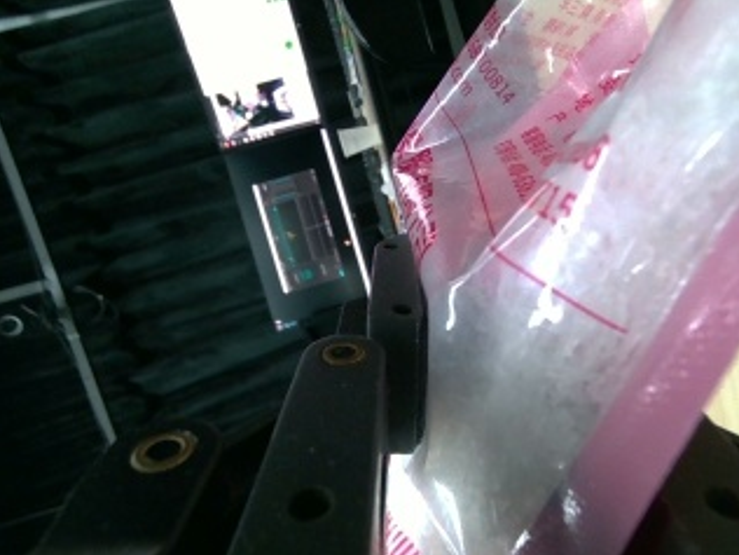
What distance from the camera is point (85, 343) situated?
2.233 m

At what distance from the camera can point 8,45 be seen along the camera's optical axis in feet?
6.937

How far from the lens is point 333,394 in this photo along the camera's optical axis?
0.069 m

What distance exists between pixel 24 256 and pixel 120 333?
0.488 m

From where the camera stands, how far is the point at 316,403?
67 mm

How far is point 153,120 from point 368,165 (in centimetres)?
106.3

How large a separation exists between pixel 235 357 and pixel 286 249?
72.2 cm

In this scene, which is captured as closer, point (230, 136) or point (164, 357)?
point (230, 136)

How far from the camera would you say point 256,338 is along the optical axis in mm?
2182

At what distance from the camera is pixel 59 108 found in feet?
6.962

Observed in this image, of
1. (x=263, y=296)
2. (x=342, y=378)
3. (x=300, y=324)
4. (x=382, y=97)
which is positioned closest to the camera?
(x=342, y=378)

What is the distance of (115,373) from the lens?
7.390 ft

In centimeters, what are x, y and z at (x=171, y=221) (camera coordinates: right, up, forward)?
(-79.6, 22.9, 214.0)

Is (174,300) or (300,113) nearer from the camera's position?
(300,113)

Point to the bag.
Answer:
(627, 233)

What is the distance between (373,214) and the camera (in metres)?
1.646

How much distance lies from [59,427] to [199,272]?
91.8 cm

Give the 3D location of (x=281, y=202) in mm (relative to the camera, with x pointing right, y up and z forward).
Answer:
(-278, 243, 1673)
